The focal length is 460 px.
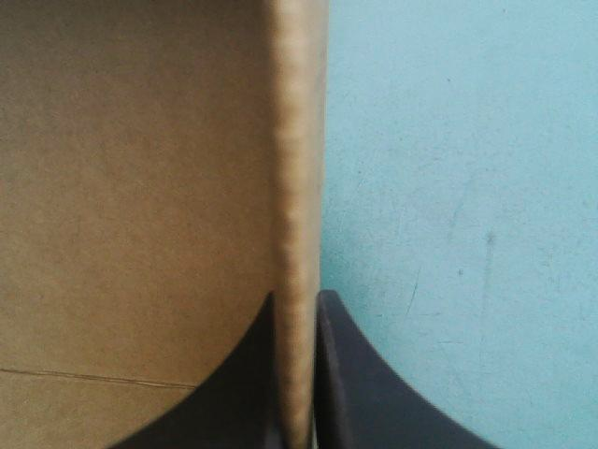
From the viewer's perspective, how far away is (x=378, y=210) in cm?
39.5

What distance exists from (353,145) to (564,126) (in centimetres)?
18.0

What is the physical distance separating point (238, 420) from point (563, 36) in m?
0.470

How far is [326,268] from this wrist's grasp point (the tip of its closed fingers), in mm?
266

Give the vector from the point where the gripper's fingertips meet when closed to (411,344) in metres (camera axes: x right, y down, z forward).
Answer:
(0.088, 0.079, 0.242)

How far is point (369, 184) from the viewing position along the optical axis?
402 mm

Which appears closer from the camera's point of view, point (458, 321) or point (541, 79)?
point (458, 321)

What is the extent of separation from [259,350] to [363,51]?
0.392 meters

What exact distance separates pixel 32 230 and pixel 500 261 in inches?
13.02

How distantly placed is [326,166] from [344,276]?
97mm

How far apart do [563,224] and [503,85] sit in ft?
0.432

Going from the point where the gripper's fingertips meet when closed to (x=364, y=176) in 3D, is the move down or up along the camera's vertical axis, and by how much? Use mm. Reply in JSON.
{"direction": "up", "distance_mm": 55}

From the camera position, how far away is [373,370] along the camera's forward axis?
8.2cm

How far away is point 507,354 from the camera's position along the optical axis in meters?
0.356

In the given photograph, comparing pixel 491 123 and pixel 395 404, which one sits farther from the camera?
pixel 491 123

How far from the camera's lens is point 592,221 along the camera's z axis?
0.377 metres

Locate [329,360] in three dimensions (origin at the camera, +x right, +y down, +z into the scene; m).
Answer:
(0.006, 0.029, 0.086)

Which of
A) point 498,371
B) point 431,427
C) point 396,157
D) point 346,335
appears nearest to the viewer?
point 431,427

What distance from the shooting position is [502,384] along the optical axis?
1.152 feet

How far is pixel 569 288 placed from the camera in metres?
0.365

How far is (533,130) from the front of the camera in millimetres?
401

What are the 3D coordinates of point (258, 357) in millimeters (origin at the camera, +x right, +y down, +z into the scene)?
(-7, 29, 86)

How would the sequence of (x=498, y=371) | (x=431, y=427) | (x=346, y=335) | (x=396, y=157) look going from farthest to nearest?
1. (x=396, y=157)
2. (x=498, y=371)
3. (x=346, y=335)
4. (x=431, y=427)

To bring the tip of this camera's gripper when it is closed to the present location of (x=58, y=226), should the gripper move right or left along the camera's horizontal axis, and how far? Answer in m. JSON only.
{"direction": "left", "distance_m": 0.098}

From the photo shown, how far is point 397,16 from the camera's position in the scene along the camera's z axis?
0.441 metres

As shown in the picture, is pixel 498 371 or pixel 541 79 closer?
pixel 498 371

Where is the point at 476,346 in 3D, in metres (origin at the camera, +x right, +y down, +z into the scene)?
(0.138, 0.111, 0.360)
